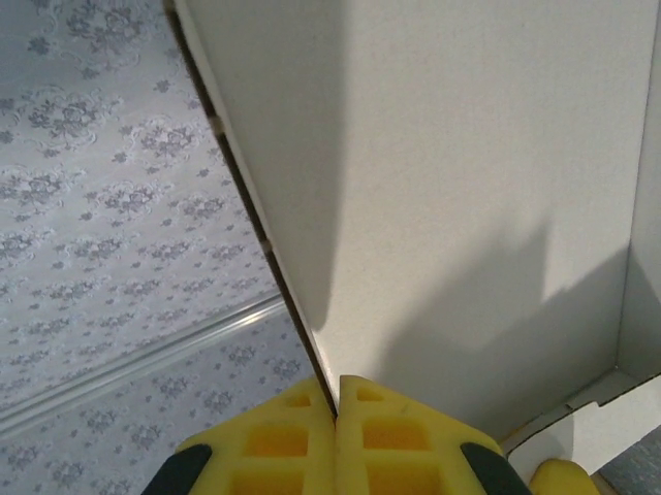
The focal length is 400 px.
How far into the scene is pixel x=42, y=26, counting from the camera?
approximately 275 mm
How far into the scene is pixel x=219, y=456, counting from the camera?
approximately 62 mm
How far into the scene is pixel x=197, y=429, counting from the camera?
approximately 681 mm
